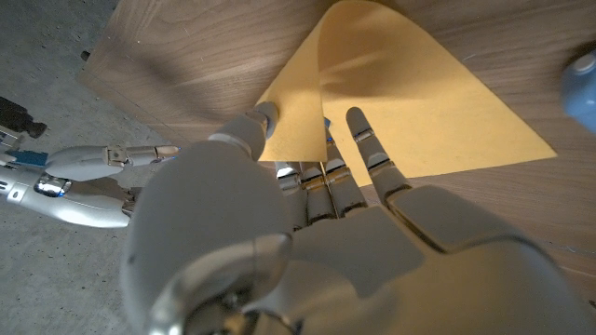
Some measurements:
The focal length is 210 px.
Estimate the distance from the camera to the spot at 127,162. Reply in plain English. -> I'd say 0.251 m.
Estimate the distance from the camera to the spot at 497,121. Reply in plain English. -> I'd say 0.161 m.
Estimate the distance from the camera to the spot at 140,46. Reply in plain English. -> I'd say 0.311 m.
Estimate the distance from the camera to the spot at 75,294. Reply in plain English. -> I'd say 0.755 m.
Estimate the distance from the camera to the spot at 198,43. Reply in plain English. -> I'd say 0.243 m.
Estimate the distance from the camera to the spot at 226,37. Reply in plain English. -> I'd say 0.217 m.
